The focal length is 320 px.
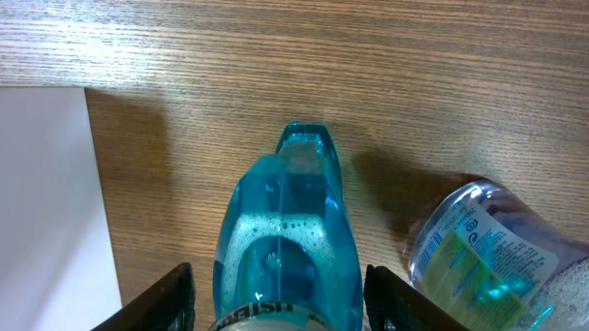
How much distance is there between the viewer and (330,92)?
19.1cm

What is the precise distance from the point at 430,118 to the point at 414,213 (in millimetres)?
62

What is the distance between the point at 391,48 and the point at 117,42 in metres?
0.168

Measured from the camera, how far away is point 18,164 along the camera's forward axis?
5.94 inches

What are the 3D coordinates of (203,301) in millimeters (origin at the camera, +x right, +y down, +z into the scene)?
(-68, 102, 234)

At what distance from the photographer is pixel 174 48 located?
0.191 meters

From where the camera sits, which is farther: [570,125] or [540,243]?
[570,125]

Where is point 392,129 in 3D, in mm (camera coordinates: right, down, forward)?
(60, -22, 194)

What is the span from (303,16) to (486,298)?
168 mm

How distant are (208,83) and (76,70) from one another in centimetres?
8.9

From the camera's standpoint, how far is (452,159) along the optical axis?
196 mm

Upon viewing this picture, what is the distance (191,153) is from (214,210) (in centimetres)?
4.2

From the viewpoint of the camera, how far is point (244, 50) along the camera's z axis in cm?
18.9

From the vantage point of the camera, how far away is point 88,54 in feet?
0.641

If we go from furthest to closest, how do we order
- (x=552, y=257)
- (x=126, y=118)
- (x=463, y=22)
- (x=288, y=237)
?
(x=126, y=118) → (x=463, y=22) → (x=552, y=257) → (x=288, y=237)

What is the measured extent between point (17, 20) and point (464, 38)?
273 mm

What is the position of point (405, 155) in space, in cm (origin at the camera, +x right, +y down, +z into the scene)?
(6.9, -0.6, 19.7)

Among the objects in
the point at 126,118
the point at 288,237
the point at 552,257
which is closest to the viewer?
the point at 288,237

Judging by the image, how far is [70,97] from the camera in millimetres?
188

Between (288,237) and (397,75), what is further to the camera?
(397,75)

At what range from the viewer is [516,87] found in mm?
183

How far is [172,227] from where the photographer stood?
0.221 m

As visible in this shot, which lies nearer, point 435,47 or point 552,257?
point 552,257
